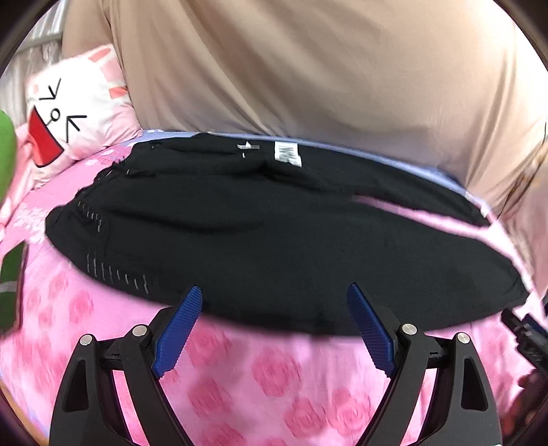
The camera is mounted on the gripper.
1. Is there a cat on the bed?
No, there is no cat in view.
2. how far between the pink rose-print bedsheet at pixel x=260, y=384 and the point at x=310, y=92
Roughly 457 mm.
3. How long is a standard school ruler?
About 30 centimetres
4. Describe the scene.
A dark long-sleeved garment is spread out on a bed with a pink and white floral sheet. A plain beige surface rises behind it, and a patterned pillow is at the upper left. Black gripper fingers show along the bottom and right edges.
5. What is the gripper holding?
The gripper isn't holding anything.
